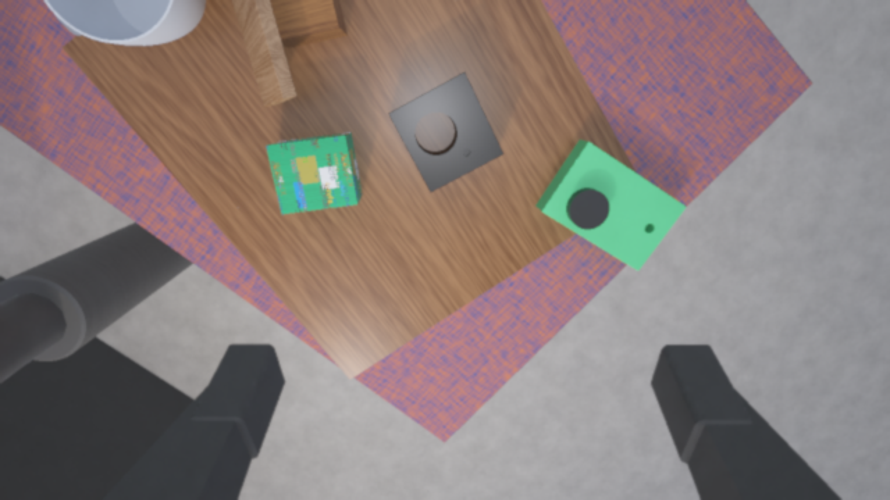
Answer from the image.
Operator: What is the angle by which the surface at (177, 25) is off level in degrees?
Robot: 85°
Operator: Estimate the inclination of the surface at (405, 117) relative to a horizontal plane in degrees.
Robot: 0°
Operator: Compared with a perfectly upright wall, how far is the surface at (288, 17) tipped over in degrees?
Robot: 90°
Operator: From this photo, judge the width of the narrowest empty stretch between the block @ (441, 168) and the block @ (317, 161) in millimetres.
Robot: 40 mm
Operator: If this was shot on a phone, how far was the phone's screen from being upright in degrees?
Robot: 73°
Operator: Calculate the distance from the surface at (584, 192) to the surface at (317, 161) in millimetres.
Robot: 236 mm
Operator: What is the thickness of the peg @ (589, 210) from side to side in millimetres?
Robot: 37 mm
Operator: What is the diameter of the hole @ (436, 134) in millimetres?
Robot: 36 mm
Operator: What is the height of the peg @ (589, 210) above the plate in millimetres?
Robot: 11 mm
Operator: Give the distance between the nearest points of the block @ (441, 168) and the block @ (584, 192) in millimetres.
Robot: 61 mm
